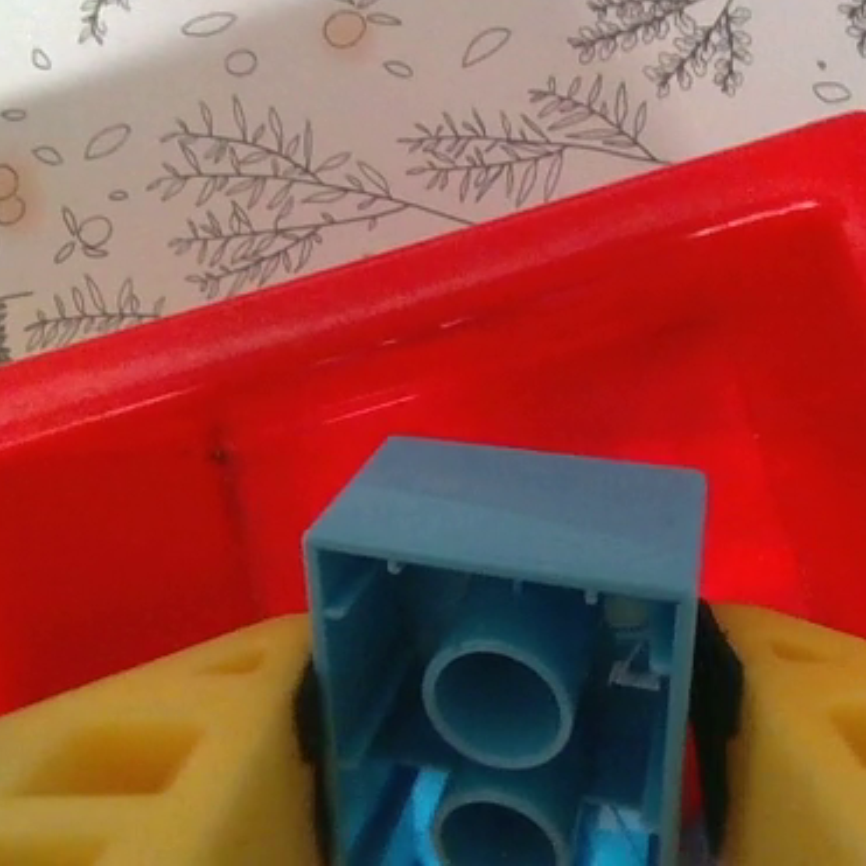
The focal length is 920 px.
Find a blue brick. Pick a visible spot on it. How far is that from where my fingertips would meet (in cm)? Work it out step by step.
Where the fingertips would meet: pixel (517, 652), depth ≈ 9.3 cm
Blue brick: pixel (505, 563), depth ≈ 7.4 cm
Forward = object depth − fingertip depth = 7.4 − 9.3 = -1.9 cm
Right of the fingertips ≈ -0.1 cm
Down from the fingertips ≈ -1.5 cm
Straight-line distance = √(forward² + right² + down²) = √((-1.9)² + (-0.1)² + (-1.5)²) = 2.4 cm
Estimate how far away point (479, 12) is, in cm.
18.6
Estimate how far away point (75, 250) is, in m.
0.185
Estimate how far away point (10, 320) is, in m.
0.184
